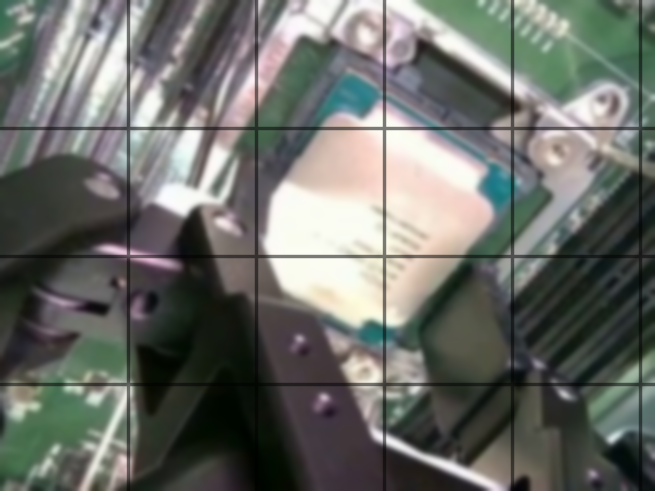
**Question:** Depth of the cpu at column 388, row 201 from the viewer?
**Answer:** 0.144 m

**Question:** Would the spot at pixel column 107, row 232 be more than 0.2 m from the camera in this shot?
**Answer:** no

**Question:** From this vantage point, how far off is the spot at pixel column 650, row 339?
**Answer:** 0.172 m

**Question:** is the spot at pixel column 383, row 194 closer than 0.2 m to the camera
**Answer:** yes

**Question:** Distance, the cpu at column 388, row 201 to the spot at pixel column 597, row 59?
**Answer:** 0.050 m

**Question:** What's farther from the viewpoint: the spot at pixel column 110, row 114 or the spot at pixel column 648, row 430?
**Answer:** the spot at pixel column 648, row 430

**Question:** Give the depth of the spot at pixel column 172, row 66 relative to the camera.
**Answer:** 0.136 m

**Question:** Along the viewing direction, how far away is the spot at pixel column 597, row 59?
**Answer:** 0.139 m

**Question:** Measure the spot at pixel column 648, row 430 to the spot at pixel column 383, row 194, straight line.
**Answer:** 0.097 m

